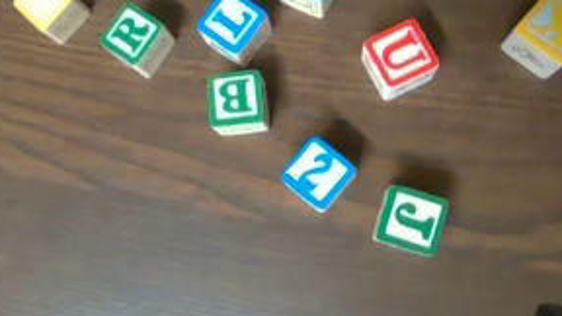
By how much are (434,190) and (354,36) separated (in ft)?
0.327

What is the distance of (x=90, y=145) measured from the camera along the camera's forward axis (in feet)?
1.268

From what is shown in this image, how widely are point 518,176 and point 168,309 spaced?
8.20 inches

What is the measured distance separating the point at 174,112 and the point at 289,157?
0.248ft

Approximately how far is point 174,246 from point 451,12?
210mm

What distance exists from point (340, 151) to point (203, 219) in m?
0.089

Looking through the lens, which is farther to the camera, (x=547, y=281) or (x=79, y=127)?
(x=79, y=127)

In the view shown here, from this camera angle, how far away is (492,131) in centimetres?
36.9

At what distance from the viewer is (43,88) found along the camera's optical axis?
1.293ft

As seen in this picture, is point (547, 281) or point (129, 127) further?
point (129, 127)

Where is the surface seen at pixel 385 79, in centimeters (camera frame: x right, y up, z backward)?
(5.4, 4.2, -34.7)

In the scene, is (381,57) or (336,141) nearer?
(381,57)

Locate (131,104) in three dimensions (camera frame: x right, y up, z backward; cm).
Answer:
(-9.4, 3.4, -38.8)

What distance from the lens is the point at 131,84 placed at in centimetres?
39.0

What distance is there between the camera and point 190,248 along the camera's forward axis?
14.71 inches

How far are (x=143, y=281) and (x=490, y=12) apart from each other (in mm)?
253

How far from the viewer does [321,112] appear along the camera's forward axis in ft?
1.240

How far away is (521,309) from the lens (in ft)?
1.169

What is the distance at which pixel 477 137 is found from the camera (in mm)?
369

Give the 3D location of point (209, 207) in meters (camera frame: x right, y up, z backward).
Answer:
(-0.043, -0.030, -0.376)

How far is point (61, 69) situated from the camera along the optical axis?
39.5cm
